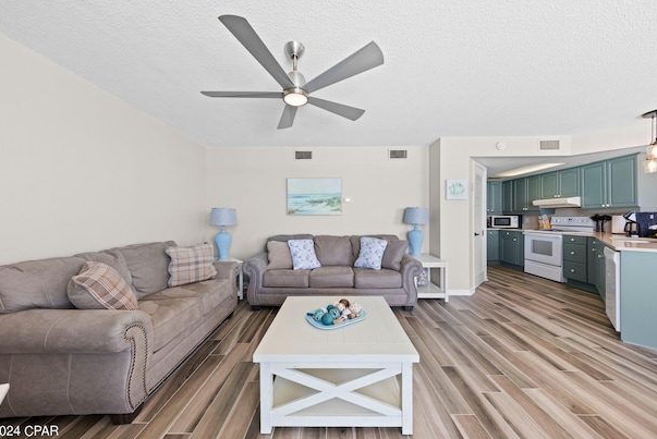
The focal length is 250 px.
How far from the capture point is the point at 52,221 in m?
1.95

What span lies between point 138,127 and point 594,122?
5336 mm

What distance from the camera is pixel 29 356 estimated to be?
1.41 m

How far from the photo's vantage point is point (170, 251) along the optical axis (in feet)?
8.82

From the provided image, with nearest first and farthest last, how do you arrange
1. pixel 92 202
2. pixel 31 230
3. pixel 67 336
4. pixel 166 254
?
pixel 67 336 < pixel 31 230 < pixel 92 202 < pixel 166 254

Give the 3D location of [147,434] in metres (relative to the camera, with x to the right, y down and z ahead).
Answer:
(-1.02, 1.21, 1.43)

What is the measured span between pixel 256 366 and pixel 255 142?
9.96 feet

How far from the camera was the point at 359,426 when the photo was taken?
1456mm

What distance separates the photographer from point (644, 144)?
314cm

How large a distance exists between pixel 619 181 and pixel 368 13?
477 centimetres

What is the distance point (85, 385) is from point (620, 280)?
4302mm

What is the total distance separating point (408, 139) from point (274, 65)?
280 centimetres

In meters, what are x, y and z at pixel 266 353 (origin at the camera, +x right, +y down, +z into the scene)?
(-0.34, 0.74, 1.41)

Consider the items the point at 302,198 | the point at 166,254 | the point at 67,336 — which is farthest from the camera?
the point at 302,198

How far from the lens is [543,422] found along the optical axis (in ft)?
4.92

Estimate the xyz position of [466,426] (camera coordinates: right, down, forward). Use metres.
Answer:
(0.80, 1.20, 1.47)

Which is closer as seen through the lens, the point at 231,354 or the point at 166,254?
the point at 231,354

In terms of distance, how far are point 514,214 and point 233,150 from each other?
246 inches

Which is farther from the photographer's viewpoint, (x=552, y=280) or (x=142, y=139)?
(x=552, y=280)

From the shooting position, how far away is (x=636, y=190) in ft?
11.8

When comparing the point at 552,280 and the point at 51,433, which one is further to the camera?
the point at 552,280

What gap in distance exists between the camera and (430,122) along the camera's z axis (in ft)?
10.2

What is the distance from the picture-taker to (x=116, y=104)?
2.49 metres
